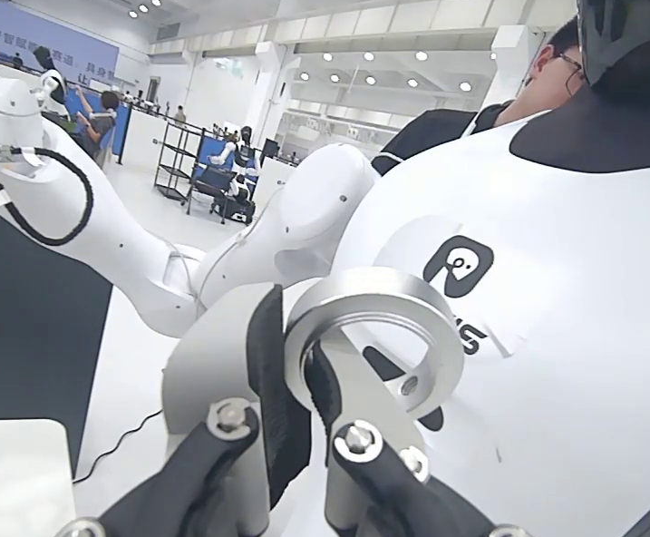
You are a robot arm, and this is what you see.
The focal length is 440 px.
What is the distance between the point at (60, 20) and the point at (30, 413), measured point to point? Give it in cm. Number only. 834.8
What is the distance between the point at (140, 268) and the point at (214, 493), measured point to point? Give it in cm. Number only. 51.5
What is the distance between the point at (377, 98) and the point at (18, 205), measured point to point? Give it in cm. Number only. 771.2
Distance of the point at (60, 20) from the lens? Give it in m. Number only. 7.222
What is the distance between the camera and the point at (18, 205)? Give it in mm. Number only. 366
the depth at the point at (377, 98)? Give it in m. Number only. 7.507
